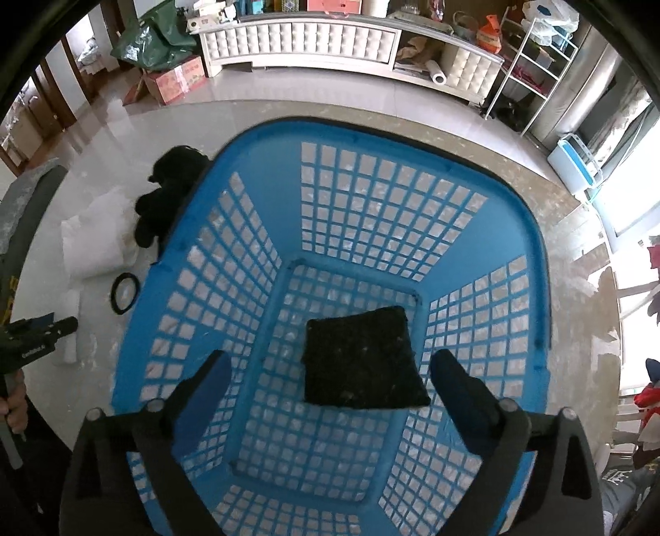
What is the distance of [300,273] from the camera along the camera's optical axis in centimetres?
21.2

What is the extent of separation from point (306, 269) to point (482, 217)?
0.143 meters

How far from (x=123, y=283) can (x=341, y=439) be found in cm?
26.5

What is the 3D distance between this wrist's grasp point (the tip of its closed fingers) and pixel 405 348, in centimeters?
7.0

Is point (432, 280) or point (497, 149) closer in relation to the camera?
point (432, 280)

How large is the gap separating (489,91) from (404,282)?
152.4 cm

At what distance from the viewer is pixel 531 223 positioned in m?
0.094

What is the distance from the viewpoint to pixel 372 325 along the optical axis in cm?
18.5

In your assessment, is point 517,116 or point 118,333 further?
point 517,116

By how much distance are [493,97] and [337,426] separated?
164.2cm

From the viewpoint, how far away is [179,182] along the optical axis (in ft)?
0.643

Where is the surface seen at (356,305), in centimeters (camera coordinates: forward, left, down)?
(20.4, -1.9, 2.0)

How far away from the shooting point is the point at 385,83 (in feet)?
3.416

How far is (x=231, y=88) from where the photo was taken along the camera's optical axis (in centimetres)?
97.2

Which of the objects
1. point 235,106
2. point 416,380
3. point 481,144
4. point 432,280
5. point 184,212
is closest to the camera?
point 184,212

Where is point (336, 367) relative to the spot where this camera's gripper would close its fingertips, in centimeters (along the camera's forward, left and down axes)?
(4.5, -0.2, 2.7)

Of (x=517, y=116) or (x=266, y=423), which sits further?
(x=517, y=116)

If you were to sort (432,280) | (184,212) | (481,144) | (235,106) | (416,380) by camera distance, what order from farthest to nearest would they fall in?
(481,144) → (235,106) → (432,280) → (416,380) → (184,212)

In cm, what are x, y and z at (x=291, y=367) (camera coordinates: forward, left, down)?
(18.6, 3.2, 6.7)

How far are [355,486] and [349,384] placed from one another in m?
0.097

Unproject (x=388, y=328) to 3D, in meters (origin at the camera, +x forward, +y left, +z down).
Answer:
(0.182, -0.042, 0.036)

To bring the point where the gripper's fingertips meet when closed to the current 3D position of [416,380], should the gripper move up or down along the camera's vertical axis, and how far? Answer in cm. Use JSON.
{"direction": "down", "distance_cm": 3.5}

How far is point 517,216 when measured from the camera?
0.328ft

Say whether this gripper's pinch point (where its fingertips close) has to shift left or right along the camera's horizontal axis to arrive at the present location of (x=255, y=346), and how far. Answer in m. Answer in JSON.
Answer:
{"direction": "left", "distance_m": 0.061}

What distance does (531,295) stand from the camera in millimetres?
88

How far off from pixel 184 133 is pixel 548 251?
55.2 cm

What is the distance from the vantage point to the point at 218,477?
13.7 cm
